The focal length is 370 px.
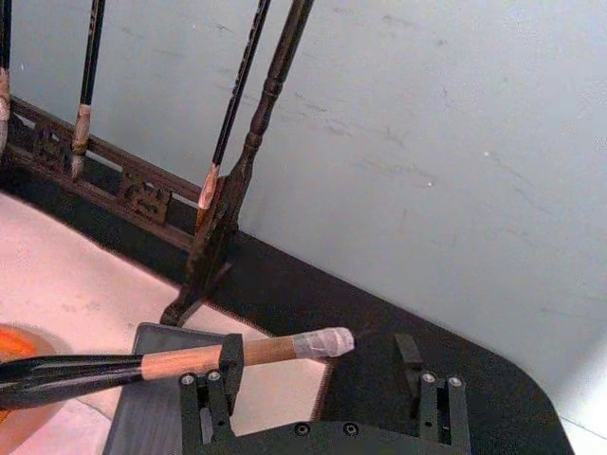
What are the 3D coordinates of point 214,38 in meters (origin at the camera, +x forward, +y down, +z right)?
(0.419, -0.214, -0.098)

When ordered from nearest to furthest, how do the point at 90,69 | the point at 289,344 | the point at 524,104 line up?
1. the point at 289,344
2. the point at 90,69
3. the point at 524,104

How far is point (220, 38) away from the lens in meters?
0.42

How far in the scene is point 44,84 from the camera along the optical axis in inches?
19.80

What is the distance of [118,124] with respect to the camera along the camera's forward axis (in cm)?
49.3

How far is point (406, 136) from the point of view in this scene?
400mm

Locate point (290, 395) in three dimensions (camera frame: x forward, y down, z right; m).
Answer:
(0.291, 0.131, -0.008)

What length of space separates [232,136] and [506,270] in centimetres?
35.7

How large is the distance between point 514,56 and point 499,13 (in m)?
0.04

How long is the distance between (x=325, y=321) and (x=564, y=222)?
0.891 feet

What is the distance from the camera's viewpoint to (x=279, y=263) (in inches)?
17.92

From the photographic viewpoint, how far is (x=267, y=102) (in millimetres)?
262

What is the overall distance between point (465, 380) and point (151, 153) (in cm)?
46.4

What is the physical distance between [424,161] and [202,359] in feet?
1.02

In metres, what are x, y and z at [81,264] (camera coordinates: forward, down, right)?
(0.329, 0.033, -0.196)

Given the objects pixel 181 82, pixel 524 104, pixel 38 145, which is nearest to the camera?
pixel 38 145

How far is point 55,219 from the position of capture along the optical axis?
1.205ft

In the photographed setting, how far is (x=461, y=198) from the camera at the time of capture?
0.41m

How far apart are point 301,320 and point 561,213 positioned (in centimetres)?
29.3

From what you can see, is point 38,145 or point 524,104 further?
point 524,104

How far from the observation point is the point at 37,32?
478 millimetres

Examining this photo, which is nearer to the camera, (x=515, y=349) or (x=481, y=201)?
(x=481, y=201)

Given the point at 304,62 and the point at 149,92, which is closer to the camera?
the point at 304,62
